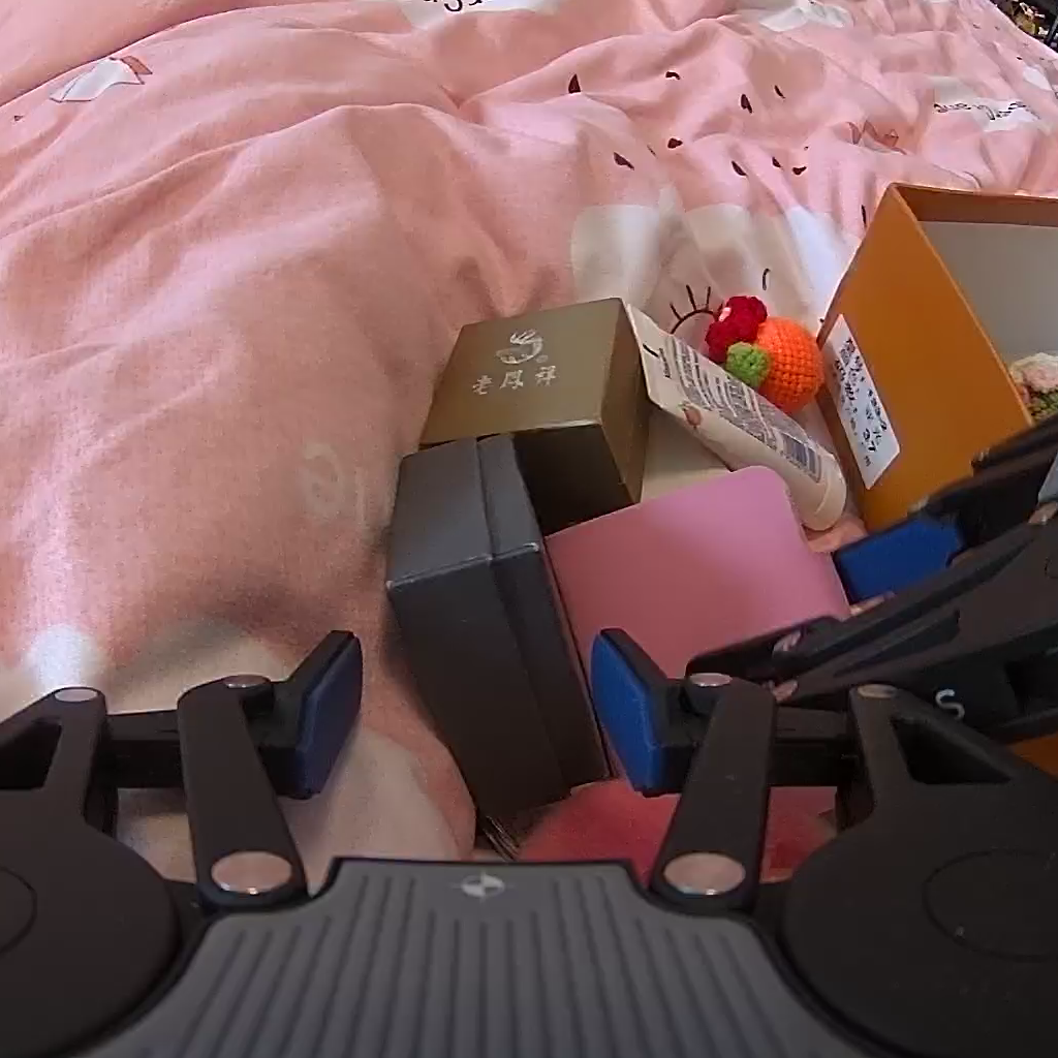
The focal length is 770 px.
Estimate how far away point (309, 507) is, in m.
0.166
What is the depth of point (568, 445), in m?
0.220
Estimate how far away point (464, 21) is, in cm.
45.8
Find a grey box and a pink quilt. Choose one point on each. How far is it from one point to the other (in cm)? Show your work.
Grey box: pixel (468, 574), depth ~ 15.9 cm
Pink quilt: pixel (61, 304), depth ~ 19.1 cm
Difference across the image ~ 13.4 cm
Depth difference = 19.1 - 15.9 = 3.2 cm
Straight-line distance = sqrt(difference across the image**2 + depth difference**2) = sqrt(13.4**2 + 3.2**2) = 13.8 cm
